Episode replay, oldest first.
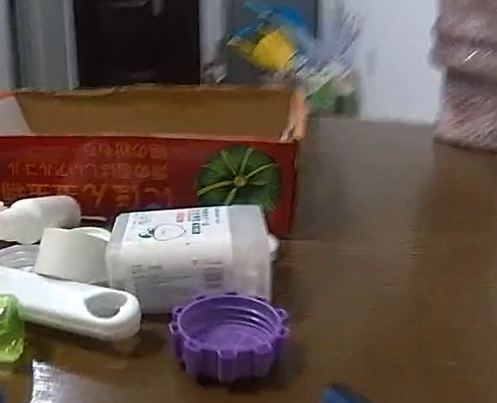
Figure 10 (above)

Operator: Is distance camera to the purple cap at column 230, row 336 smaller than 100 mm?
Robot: No.
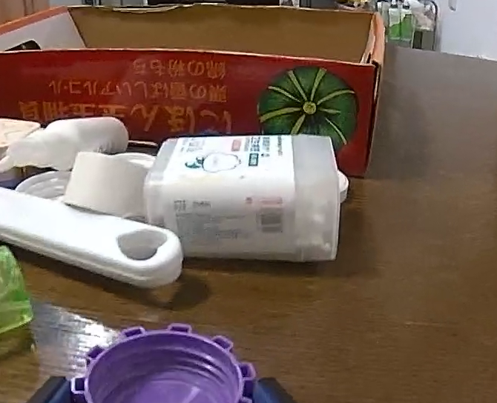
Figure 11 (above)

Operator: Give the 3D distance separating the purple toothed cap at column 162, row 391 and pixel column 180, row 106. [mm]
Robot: About 220 mm.
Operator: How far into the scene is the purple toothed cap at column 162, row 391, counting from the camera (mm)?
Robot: About 147 mm.
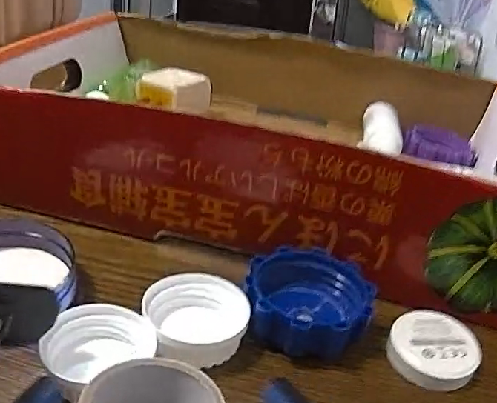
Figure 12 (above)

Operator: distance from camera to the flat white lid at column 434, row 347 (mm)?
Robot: About 211 mm.
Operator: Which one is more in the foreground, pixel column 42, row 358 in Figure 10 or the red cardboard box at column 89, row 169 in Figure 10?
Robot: Pixel column 42, row 358 in Figure 10.
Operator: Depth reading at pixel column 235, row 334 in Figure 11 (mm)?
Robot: About 205 mm.
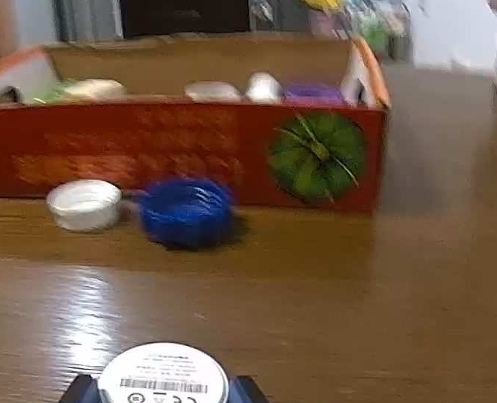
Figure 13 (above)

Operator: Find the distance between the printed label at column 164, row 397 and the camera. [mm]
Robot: About 131 mm.
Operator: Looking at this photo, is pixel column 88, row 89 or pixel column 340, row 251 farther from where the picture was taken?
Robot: Pixel column 88, row 89.
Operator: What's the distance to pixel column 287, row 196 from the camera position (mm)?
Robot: About 339 mm.
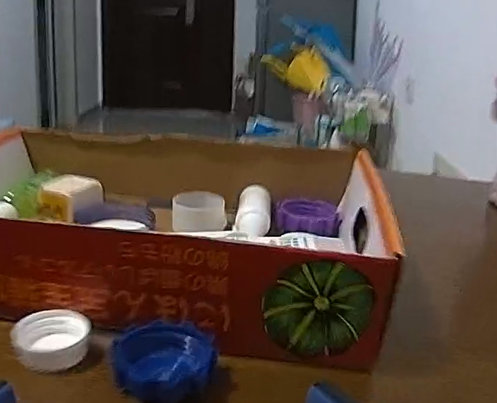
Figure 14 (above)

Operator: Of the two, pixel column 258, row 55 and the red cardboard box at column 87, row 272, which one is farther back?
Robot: Pixel column 258, row 55.
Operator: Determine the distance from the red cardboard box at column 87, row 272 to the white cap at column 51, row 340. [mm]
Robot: About 42 mm.
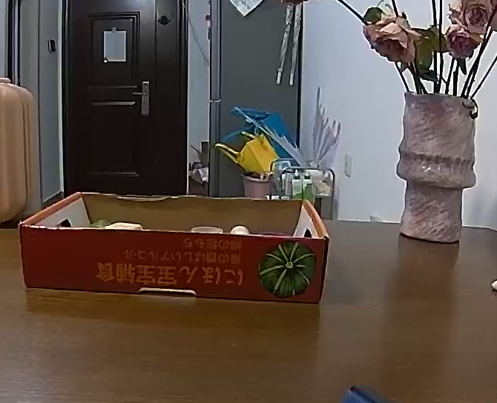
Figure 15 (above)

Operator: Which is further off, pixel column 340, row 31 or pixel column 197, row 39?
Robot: Pixel column 197, row 39.
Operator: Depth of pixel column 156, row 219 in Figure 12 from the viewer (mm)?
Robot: About 260 mm.
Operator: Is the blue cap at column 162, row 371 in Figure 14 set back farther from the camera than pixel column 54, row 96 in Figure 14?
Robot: No.
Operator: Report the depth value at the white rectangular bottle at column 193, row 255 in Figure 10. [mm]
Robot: About 270 mm.
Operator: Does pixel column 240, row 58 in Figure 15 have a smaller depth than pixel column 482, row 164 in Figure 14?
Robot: No.
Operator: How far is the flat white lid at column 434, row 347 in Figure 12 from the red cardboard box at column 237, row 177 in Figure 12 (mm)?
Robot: About 109 mm.
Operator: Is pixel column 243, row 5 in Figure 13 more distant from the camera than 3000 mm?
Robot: Yes.
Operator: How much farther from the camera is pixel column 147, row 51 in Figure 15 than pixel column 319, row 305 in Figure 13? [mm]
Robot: 4717 mm.
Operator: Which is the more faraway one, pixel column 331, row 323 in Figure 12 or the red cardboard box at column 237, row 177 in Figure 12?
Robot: The red cardboard box at column 237, row 177 in Figure 12.
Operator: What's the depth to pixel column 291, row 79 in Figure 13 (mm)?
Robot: About 527 mm.
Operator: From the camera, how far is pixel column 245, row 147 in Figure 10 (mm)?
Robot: About 364 mm.
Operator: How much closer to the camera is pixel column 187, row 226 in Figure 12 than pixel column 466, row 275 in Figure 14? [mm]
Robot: 170 mm.
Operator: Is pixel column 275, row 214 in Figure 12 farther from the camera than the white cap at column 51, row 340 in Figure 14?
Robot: No.
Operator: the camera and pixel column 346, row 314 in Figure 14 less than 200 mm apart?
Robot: No.
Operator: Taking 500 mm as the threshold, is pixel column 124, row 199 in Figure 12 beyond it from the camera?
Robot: No.
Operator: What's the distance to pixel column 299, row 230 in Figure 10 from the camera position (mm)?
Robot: About 401 mm.
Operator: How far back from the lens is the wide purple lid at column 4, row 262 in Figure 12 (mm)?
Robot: About 233 mm.
